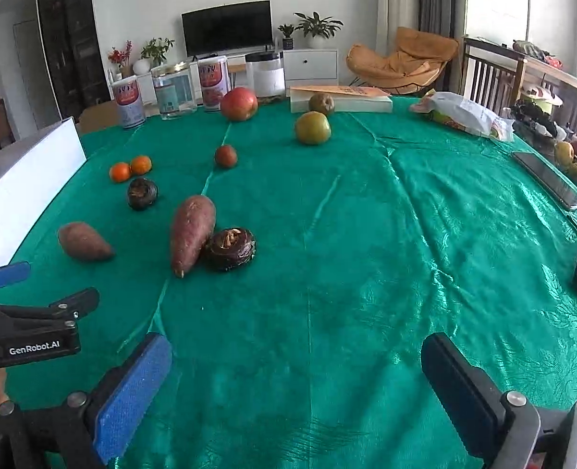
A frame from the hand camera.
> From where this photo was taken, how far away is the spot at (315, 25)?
around 7.6 feet
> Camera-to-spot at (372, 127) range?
around 1.6 feet
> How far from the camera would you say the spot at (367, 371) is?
around 0.6 feet
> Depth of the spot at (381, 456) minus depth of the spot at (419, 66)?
around -4.6 feet
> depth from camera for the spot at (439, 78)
around 6.8 feet
